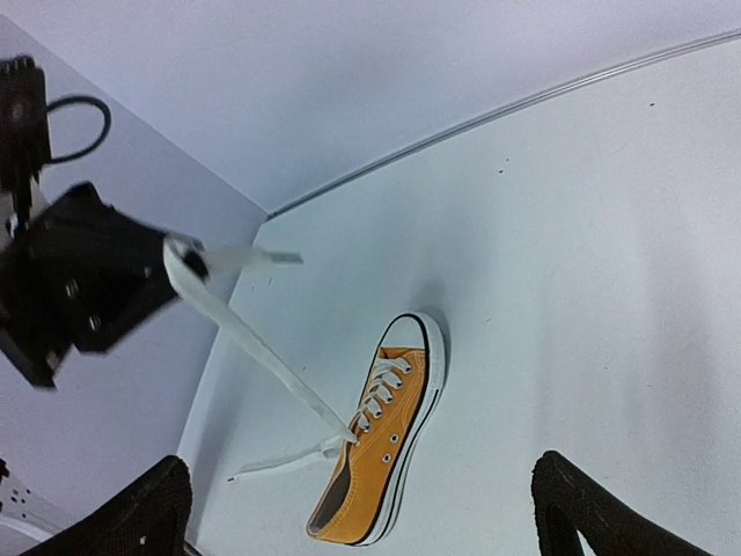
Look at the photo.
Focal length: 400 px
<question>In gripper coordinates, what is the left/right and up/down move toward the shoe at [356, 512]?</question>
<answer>0.8 cm to the left / 24.0 cm down</answer>
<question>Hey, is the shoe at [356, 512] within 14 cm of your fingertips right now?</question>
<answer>nope</answer>
